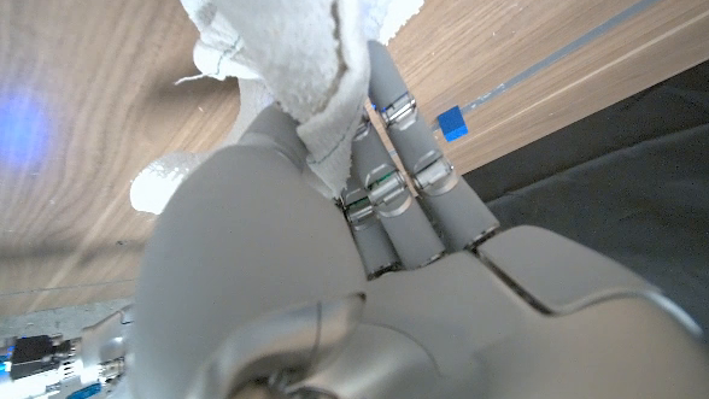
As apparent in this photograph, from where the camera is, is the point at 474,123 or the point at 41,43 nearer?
the point at 41,43

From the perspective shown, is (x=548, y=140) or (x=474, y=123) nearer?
(x=474, y=123)

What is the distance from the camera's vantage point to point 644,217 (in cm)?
39.8

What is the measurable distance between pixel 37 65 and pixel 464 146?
467 millimetres

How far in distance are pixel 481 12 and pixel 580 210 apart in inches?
15.23

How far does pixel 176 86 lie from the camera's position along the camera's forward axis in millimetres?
186

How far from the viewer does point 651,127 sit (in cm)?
43.0

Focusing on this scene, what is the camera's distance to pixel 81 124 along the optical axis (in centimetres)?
19.1

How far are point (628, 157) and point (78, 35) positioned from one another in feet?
2.09

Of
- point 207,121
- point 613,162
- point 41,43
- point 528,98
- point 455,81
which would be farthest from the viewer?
point 613,162

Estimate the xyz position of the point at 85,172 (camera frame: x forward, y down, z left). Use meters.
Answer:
(0.236, -0.021, 0.239)

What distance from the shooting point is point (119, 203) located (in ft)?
0.96

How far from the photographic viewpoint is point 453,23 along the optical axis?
214mm

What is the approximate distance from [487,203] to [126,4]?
55.6 centimetres

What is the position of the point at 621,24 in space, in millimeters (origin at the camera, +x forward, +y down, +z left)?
(279, -160, -266)

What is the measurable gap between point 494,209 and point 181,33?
20.85 inches

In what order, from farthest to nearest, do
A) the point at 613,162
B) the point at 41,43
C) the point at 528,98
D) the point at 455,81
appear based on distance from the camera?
the point at 613,162 → the point at 528,98 → the point at 455,81 → the point at 41,43

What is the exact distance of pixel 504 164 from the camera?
1.724ft

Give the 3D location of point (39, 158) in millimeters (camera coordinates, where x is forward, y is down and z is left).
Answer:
(206, -29, 245)

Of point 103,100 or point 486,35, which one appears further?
point 486,35

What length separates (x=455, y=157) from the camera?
0.48 metres

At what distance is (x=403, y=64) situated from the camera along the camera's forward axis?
23.8cm

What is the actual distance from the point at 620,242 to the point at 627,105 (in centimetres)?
21.4
